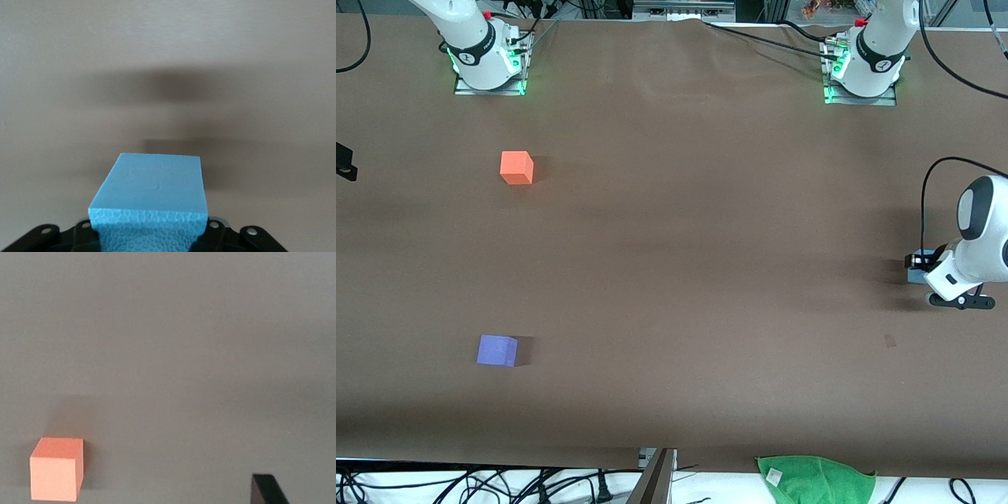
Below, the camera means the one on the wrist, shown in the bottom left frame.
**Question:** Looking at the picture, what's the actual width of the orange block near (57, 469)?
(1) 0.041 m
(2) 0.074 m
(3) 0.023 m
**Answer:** (2)

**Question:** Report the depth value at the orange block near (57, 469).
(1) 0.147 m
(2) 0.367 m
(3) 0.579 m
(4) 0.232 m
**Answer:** (3)

